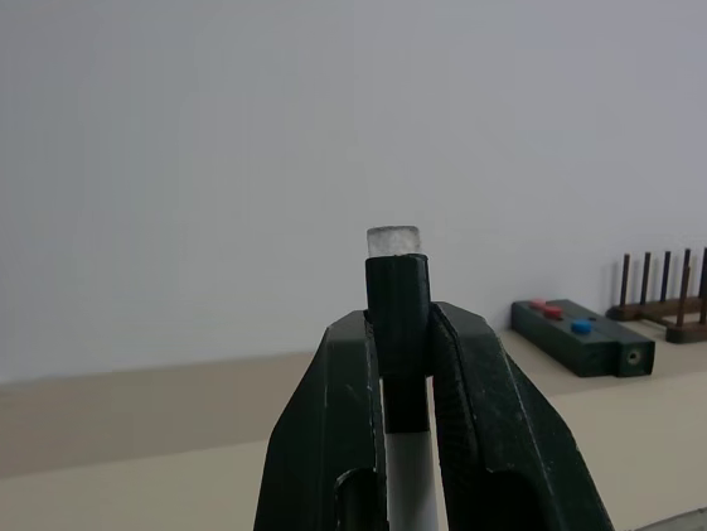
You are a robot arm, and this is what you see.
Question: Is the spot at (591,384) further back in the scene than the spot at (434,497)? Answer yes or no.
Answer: yes

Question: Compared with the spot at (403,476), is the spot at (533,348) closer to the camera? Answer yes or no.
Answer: no

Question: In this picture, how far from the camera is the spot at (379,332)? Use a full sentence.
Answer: The image puts the spot at (379,332) at a depth of 0.097 m.

